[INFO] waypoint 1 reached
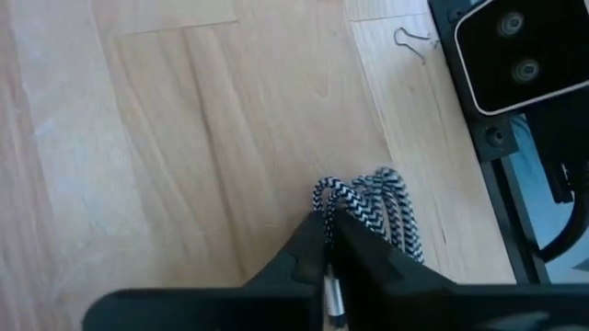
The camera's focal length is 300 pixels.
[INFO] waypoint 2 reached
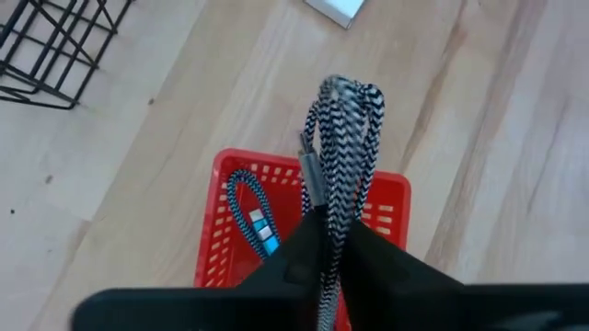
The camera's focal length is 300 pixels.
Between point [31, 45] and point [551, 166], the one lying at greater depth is point [551, 166].
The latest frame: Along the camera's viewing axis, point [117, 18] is 209 mm out.
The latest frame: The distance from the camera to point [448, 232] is 232 mm.
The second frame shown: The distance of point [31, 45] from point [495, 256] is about 371 mm.
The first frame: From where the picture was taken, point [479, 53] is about 128 mm away.
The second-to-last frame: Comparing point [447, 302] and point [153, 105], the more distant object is point [153, 105].
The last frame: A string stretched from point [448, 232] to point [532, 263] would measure 79 mm.
